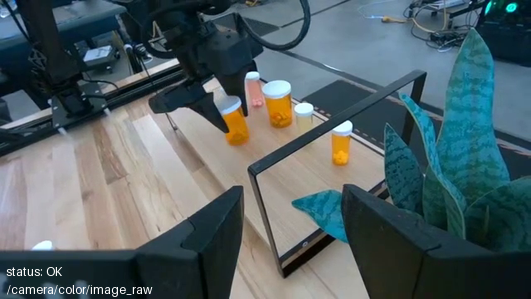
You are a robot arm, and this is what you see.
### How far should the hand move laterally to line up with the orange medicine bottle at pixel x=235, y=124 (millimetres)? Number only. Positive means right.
-63

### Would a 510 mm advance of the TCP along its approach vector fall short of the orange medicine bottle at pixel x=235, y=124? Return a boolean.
False

